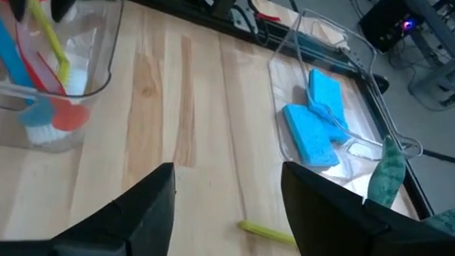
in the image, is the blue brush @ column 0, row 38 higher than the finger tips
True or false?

True.

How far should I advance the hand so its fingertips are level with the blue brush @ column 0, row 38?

~24.2 cm.

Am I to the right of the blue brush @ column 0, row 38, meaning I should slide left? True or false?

True.

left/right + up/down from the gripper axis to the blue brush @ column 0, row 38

23.6 cm left, 3.2 cm up.

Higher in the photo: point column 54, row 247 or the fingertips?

The fingertips.

